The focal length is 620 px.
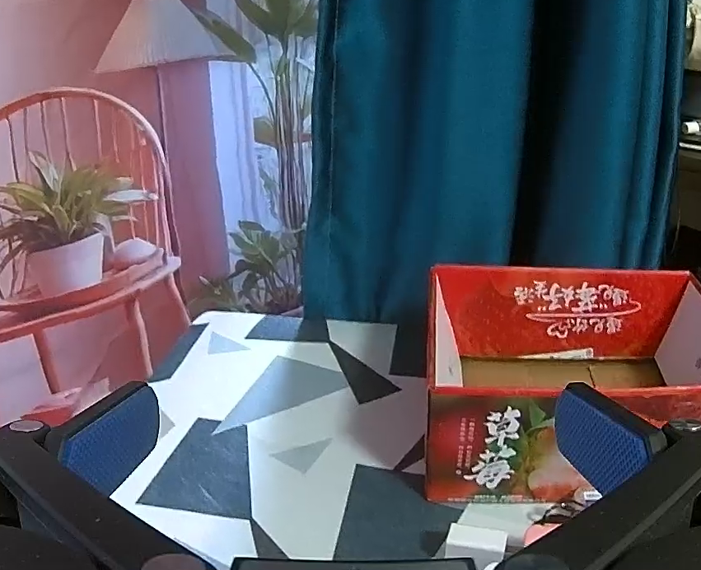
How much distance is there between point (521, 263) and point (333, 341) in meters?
0.26

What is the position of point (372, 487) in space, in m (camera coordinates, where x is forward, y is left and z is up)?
(0.544, -0.020, -0.185)

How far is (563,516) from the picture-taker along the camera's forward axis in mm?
488

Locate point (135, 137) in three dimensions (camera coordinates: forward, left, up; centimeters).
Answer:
(96.5, 36.0, 24.3)

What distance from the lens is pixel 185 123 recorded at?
1031 mm

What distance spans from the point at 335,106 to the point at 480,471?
0.39 metres

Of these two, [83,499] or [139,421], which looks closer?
[83,499]

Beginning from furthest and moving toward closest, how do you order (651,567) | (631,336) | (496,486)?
(631,336) > (496,486) > (651,567)

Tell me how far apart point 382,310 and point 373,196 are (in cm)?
17.3

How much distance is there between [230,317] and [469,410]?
447 mm

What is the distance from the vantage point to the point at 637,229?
0.73m

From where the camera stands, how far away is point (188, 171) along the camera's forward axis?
106.3cm

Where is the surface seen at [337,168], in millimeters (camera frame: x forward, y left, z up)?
(680, 15, 130)

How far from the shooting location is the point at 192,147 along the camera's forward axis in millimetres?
1055

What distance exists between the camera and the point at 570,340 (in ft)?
2.21

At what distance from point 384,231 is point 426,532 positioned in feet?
1.20

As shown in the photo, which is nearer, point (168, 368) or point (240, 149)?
point (168, 368)

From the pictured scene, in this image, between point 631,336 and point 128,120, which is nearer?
point 631,336

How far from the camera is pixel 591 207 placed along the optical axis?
0.68 meters

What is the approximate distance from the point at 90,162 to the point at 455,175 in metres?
0.60

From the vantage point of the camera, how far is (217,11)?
99.9 cm

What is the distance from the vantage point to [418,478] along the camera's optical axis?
0.55 m

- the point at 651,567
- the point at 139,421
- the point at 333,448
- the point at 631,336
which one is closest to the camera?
the point at 651,567
